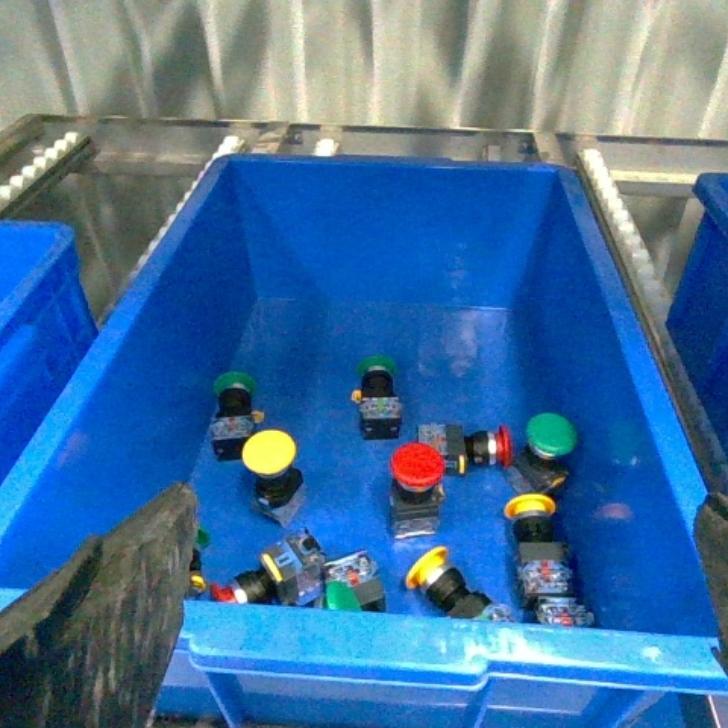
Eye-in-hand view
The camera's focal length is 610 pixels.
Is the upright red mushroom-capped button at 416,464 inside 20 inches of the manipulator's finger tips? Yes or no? Yes.
